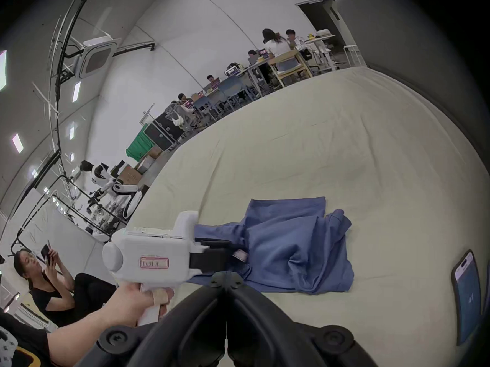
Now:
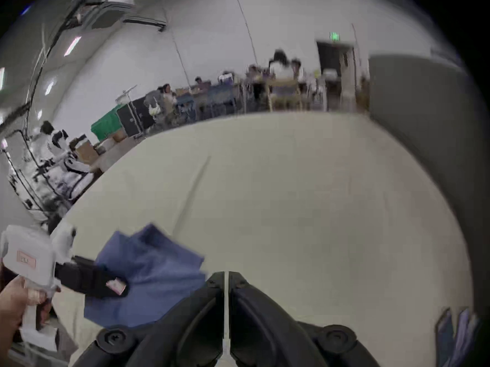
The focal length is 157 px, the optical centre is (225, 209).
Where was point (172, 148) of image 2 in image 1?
[196, 152]
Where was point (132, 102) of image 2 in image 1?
[155, 120]
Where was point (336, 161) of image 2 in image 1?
[323, 120]
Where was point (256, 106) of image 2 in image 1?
[270, 87]
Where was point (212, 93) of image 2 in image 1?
[224, 88]
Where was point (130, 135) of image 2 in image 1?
[164, 148]
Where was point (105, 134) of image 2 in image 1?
[141, 155]
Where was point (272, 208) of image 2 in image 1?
[263, 176]
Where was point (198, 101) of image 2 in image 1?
[214, 100]
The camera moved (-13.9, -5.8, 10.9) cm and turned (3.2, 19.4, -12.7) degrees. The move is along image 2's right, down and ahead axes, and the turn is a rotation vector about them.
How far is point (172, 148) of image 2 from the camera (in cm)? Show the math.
In image 1: (196, 152)
Lens distortion: too large to triangulate
Depth by eye ≈ 84.5 cm
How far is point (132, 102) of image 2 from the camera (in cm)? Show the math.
In image 1: (155, 120)
Lens distortion: too large to triangulate
Depth by eye ≈ 361.0 cm
